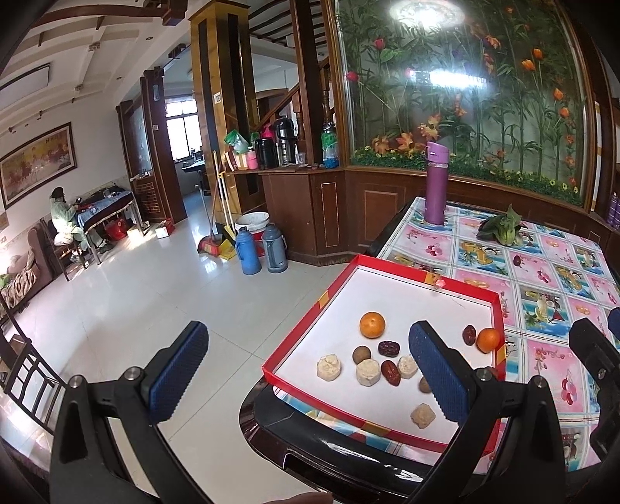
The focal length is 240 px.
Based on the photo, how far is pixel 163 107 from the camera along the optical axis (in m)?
2.497

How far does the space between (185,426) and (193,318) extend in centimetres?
77.4

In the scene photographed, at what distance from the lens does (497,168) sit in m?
1.023

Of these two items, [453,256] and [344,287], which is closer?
[344,287]

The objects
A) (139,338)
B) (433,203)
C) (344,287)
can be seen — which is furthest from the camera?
(139,338)

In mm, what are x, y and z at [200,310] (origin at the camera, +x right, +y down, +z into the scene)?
(-736, 378, 1503)

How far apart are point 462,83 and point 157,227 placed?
3.693 meters

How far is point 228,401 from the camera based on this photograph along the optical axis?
0.929m

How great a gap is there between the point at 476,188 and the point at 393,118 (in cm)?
65.8

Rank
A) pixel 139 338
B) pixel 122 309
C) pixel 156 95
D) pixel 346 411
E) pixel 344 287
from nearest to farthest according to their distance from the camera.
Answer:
1. pixel 346 411
2. pixel 344 287
3. pixel 139 338
4. pixel 122 309
5. pixel 156 95

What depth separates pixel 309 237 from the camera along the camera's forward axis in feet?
5.679

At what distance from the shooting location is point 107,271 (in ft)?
6.960

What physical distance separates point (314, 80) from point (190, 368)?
1812 mm

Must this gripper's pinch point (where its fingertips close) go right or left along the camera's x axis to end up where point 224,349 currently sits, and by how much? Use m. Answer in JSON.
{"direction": "left", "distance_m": 0.462}

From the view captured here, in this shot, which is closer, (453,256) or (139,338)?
(453,256)

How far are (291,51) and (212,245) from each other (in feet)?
13.108

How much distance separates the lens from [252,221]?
1.925m

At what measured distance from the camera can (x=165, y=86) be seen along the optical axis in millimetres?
3333

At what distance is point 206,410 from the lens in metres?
0.876

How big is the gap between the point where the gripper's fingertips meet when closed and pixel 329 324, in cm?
19.4

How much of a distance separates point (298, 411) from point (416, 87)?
5.215ft

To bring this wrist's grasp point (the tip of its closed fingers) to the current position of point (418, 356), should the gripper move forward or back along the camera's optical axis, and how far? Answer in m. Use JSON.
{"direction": "back", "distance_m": 0.037}

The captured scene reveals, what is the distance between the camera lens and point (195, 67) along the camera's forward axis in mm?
1545

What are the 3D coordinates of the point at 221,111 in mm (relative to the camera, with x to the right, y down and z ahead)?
(-731, -1218, 1661)

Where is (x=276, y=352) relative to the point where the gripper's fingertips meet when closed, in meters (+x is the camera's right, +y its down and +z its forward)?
(-0.035, 0.073, 0.119)

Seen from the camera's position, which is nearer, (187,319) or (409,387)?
(409,387)

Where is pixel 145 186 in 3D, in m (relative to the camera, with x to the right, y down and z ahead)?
(-2.710, -1.156, 3.214)
